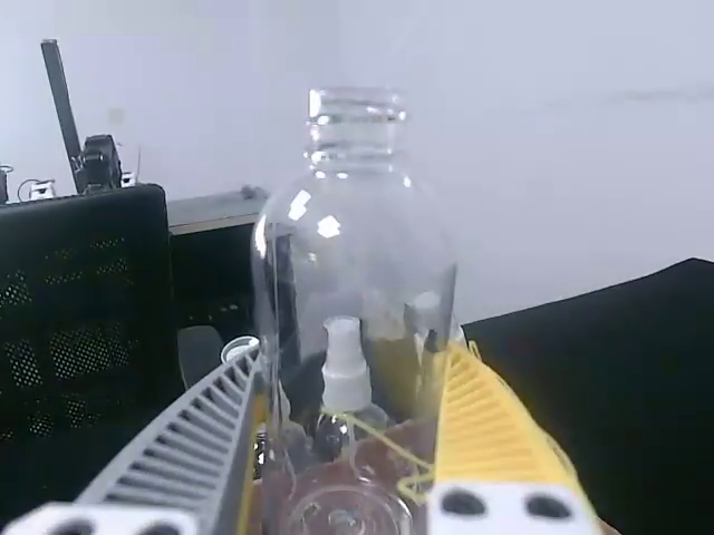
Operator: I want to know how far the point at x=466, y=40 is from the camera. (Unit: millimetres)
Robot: Close to 888 millimetres.
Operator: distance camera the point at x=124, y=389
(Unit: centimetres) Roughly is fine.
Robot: Roughly 49 centimetres from the viewpoint.
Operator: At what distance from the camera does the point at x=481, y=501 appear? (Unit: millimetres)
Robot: The depth is 74 millimetres.
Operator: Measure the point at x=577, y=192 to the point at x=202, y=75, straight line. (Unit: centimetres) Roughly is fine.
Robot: Approximately 108 centimetres.
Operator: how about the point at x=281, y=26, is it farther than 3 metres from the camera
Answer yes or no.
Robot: No.
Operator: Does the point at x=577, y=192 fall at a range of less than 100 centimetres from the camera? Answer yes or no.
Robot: Yes.
